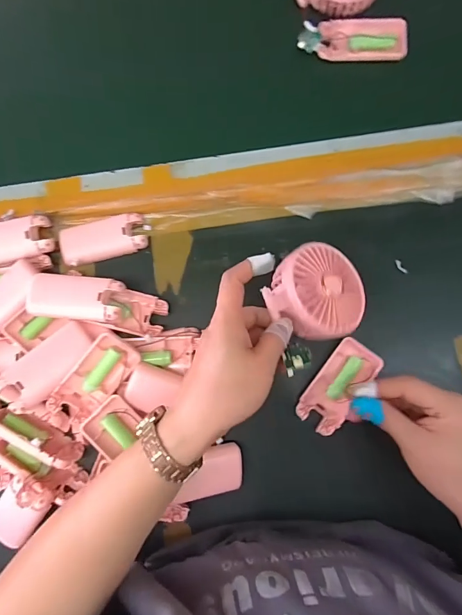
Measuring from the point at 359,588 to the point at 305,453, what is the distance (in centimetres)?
19.1

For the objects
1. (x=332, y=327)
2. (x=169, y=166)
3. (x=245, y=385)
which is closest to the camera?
(x=245, y=385)

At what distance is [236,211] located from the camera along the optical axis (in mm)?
404

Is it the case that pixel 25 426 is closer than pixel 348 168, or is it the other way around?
pixel 25 426

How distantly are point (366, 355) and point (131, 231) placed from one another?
28.6 cm

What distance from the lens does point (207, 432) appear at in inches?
9.92

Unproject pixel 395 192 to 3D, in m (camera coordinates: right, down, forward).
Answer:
(0.180, -0.127, 0.403)

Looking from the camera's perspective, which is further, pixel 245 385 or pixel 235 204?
pixel 235 204

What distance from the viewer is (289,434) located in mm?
461

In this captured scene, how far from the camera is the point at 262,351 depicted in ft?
0.905

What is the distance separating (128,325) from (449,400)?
29.7 centimetres

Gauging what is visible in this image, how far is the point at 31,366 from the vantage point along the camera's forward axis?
0.343 metres

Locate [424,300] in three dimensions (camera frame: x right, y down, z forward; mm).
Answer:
(223, -9, 432)

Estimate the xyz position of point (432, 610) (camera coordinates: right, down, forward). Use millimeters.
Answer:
(130, 196, 250)

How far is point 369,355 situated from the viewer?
0.376 metres

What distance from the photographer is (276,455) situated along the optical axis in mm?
455

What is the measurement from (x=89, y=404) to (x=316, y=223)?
1.018 ft

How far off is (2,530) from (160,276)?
0.991 ft

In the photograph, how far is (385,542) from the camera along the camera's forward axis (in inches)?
12.58

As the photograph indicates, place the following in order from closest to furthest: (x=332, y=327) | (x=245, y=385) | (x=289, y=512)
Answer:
1. (x=245, y=385)
2. (x=332, y=327)
3. (x=289, y=512)

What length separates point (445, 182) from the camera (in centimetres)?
40.5

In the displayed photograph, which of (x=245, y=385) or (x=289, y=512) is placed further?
(x=289, y=512)

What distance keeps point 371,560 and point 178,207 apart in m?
0.365
